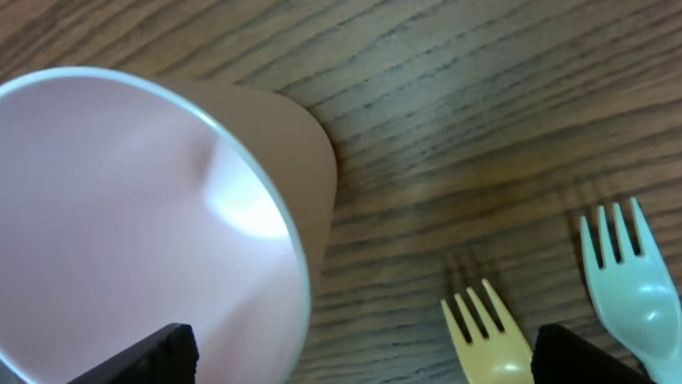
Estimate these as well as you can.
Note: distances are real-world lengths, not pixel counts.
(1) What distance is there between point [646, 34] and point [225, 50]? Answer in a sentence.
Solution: The distance of point [646, 34] from point [225, 50] is about 15 cm.
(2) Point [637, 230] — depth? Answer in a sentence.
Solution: The camera is separated from point [637, 230] by 14 cm.
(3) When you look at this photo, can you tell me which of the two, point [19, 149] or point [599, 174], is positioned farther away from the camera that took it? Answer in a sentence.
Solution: Ranking point [19, 149] and point [599, 174] by depth, the farther comes out as point [599, 174].
